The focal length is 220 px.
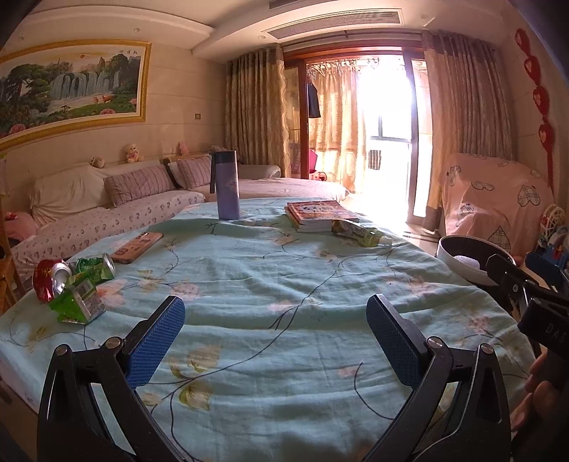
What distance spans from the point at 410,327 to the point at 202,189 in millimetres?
2157

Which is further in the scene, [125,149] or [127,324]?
[125,149]

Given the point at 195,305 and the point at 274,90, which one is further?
the point at 274,90

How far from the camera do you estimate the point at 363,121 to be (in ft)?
10.379

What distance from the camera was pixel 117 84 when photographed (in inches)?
58.48

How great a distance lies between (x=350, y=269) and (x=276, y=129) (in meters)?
2.549

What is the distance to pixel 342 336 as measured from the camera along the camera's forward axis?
211 mm

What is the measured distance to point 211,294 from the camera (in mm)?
294

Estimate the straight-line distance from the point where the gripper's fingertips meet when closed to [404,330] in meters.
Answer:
0.080

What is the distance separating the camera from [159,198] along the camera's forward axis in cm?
166.3

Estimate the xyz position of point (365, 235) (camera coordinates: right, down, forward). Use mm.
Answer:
(199, 3, 447)

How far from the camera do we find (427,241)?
166.2cm

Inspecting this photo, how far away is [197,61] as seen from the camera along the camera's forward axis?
2213 millimetres

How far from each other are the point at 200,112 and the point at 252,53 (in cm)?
112.4

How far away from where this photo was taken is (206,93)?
8.292 ft

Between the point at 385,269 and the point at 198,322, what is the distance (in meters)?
0.302

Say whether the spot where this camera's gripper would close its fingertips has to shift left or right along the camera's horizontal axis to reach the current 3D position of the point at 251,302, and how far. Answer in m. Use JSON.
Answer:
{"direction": "left", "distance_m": 0.029}

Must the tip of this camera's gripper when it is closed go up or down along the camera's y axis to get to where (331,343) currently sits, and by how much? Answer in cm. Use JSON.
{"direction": "down", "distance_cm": 8.0}

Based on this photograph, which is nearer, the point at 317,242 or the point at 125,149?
the point at 317,242

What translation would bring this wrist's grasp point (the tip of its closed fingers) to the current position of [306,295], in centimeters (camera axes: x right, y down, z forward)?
(4.5, 4.9, 15.5)

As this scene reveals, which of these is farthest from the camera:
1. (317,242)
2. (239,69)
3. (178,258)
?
(239,69)

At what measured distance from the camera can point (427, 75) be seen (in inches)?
53.53

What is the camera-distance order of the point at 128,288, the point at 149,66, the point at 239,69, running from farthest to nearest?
the point at 239,69 > the point at 149,66 > the point at 128,288

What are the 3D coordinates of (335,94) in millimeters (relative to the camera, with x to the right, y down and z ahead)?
(1104, -2490, 3248)

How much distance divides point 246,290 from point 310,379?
0.538ft

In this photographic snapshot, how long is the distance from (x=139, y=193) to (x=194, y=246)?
67.57 inches

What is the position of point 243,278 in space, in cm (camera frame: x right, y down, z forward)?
(-4.7, 6.9, 33.1)
